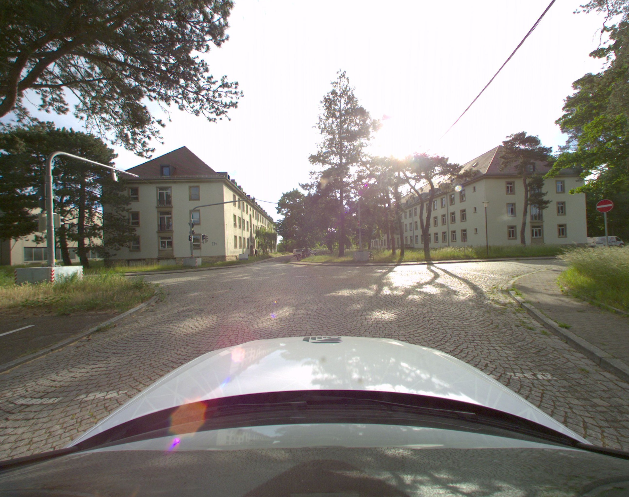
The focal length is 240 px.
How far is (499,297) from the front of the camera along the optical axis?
709 cm

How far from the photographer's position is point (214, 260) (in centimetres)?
3376

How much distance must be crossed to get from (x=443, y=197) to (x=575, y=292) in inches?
1836

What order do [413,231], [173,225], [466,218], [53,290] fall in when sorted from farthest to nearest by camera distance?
[413,231]
[466,218]
[173,225]
[53,290]

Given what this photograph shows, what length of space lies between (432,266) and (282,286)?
12.7 meters

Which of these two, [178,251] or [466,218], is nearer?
[178,251]

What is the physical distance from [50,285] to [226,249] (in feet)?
85.1

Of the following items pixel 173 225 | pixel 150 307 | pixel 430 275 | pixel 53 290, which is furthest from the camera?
pixel 173 225

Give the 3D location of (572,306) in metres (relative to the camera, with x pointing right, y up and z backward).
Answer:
(5.91, -1.36, -5.49)

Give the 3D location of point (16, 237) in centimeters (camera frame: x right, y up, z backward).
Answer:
(-2985, 97, -2325)

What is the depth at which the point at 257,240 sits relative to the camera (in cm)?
5766

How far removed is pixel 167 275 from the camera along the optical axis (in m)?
17.5

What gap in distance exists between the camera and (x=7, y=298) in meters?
7.53

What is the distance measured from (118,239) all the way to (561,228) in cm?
6312

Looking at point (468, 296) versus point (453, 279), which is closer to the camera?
point (468, 296)

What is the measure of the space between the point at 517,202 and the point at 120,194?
195 feet

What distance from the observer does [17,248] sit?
1288 inches

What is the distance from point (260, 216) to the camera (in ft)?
208

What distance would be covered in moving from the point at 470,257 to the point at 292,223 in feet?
88.2

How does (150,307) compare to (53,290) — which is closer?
(150,307)

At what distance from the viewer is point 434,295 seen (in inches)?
291

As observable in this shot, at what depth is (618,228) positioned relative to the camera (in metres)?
53.6

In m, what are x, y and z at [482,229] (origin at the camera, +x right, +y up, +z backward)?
(26.26, 2.75, -37.91)
